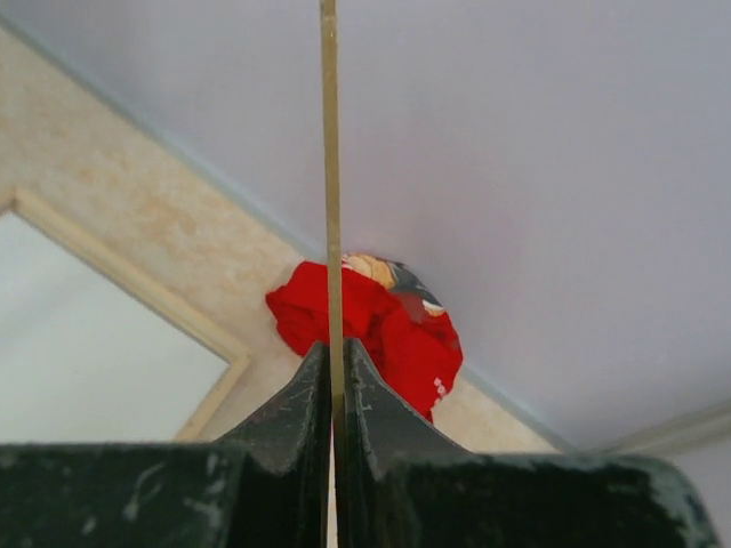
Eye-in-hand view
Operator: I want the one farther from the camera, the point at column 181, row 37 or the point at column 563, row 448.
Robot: The point at column 563, row 448.
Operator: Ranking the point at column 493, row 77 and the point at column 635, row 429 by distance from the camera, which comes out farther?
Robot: The point at column 635, row 429.
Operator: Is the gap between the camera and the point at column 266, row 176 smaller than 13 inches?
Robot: Nope.
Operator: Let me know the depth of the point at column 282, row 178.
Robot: 27.1 inches.
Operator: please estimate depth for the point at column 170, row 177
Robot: 26.6 inches.
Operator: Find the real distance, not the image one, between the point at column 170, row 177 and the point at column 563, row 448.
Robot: 27.8 inches.
